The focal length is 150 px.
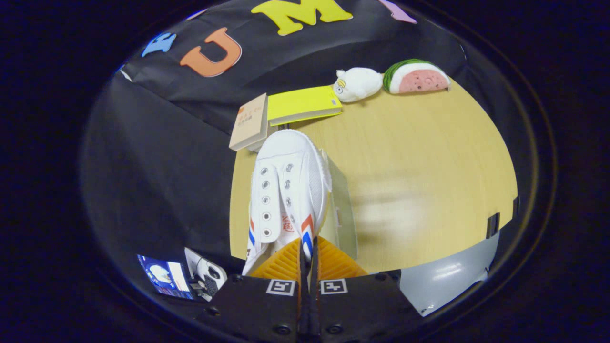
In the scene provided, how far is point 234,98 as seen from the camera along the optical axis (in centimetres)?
66.7

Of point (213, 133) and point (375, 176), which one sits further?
point (213, 133)

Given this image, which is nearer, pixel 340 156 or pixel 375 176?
pixel 375 176

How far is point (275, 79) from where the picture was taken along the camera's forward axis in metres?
0.59

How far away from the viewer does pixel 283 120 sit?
47.3cm

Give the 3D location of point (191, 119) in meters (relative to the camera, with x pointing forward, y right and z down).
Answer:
(0.671, -0.730, -0.393)

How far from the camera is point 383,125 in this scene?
420 millimetres

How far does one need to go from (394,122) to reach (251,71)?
0.66 m

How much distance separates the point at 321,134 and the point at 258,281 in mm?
515

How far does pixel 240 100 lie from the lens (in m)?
0.69

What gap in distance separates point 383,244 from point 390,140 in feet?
1.07

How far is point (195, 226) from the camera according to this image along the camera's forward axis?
702 mm

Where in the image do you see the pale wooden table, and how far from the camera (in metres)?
(429, 157), 0.319 metres

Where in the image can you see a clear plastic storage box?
(340, 209)

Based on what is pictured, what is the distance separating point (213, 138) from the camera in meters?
0.83

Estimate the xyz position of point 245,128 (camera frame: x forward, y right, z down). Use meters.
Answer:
(0.500, -0.233, -0.195)

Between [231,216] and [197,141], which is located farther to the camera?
[197,141]

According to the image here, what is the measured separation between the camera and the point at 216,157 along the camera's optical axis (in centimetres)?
86.2
